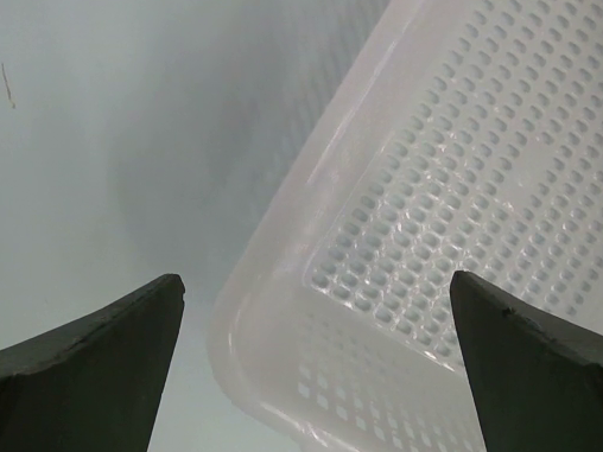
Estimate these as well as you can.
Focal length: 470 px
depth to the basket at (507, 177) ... 29.5 cm.
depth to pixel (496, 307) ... 11.1 cm.
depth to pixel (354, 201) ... 28.9 cm.
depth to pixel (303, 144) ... 28.4 cm.
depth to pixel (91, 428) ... 9.2 cm.
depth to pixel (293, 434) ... 28.9 cm.
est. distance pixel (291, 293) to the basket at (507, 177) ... 15.8 cm.
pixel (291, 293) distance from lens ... 29.2 cm.
